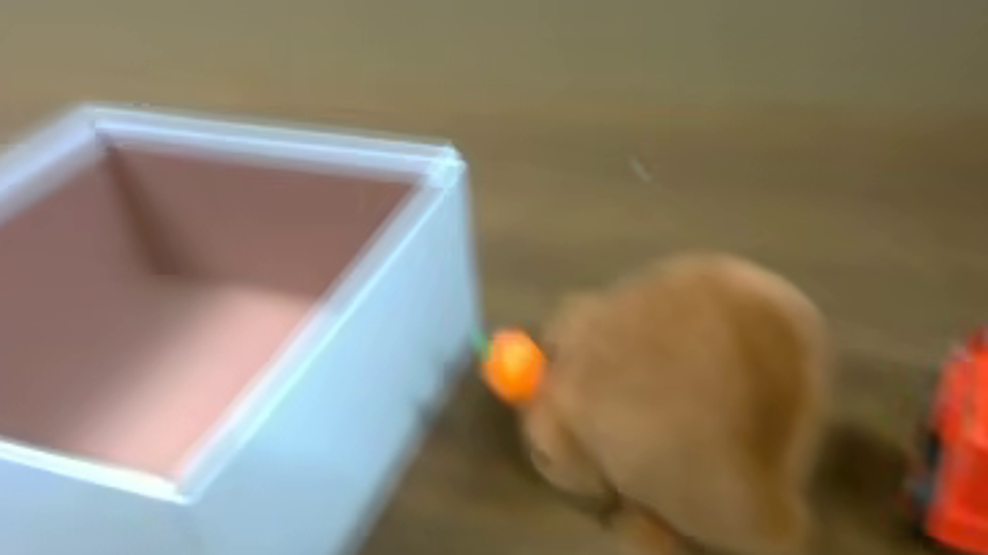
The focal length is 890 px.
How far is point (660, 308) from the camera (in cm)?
28.0
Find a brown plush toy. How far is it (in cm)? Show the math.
Pixel: (673, 409)
Opposite edges: (537, 387), (820, 423)
Span in pixels = sqrt((820 - 537)^2 + (423 - 387)^2) = 285 px
Actual span ≈ 9.4 cm
Depth = focal length * actual span / span in pixels = 890 * 9.4 / 285 = 29.4 cm
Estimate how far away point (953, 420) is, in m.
0.285
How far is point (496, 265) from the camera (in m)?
0.454
